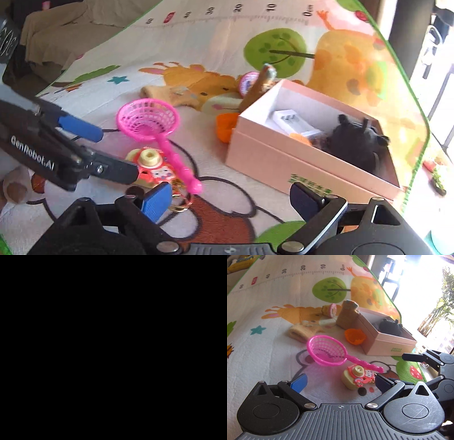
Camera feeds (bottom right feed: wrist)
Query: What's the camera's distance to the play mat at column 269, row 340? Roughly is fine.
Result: 196 millimeters.
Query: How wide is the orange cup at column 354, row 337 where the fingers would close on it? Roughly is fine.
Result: 57 millimeters.
